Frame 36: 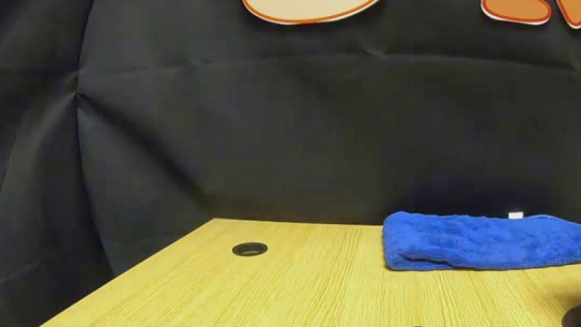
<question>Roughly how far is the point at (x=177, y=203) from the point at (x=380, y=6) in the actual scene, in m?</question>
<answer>0.552</answer>
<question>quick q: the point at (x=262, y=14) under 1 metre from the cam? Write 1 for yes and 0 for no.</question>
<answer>1</answer>
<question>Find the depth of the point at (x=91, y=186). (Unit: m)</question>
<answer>0.658</answer>
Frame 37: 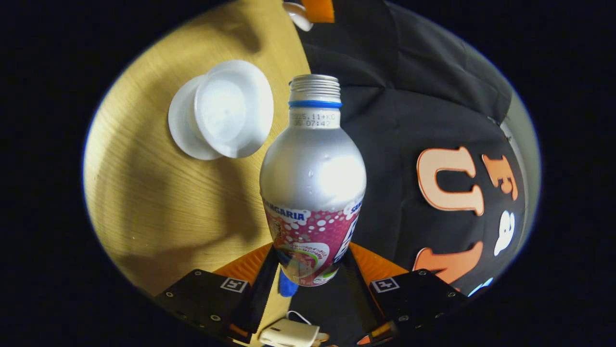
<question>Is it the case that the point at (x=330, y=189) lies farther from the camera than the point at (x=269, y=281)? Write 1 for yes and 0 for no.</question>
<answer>0</answer>
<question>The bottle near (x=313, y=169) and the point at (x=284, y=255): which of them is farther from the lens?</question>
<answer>point at (x=284, y=255)</answer>
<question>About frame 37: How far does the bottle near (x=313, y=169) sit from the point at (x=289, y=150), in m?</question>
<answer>0.016</answer>
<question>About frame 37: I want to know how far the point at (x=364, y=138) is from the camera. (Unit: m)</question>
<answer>0.616</answer>
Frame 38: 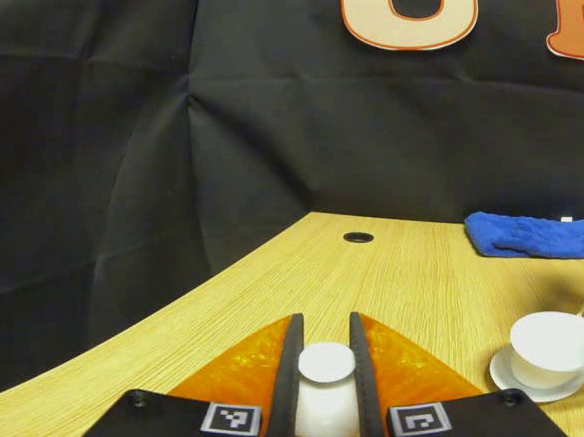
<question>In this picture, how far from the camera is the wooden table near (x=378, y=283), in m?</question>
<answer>0.410</answer>
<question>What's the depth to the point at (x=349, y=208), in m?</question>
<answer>0.697</answer>
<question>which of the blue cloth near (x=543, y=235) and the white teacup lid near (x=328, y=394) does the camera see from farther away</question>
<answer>blue cloth</answer>
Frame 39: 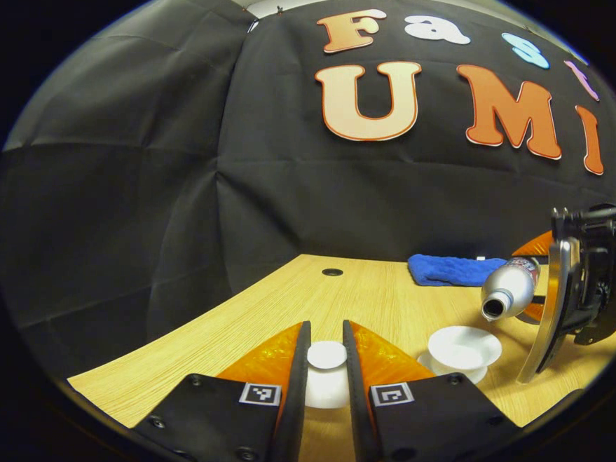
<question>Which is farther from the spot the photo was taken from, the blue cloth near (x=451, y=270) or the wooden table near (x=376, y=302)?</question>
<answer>blue cloth</answer>
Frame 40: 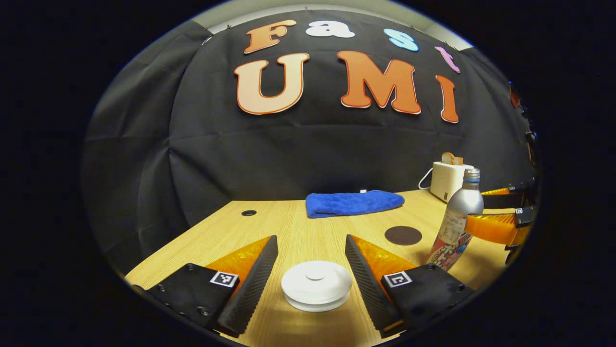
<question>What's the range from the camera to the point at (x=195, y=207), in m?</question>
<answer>0.588</answer>
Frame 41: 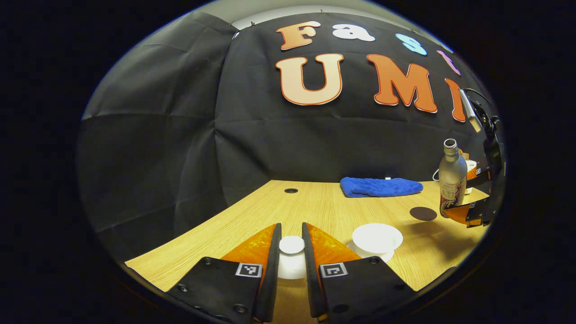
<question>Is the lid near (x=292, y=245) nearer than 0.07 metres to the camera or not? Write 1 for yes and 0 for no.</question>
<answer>0</answer>
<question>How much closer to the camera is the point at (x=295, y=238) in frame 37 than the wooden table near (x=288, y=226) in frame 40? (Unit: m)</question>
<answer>0.322</answer>
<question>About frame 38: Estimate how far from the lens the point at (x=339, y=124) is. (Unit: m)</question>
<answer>0.623</answer>
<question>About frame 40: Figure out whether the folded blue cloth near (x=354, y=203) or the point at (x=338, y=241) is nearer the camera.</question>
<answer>point at (x=338, y=241)</answer>
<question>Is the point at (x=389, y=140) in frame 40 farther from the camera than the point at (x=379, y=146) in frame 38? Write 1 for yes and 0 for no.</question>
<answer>0</answer>
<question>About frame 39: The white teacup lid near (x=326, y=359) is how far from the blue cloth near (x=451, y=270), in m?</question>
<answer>0.519</answer>
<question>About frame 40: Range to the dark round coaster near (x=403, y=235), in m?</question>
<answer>0.288</answer>
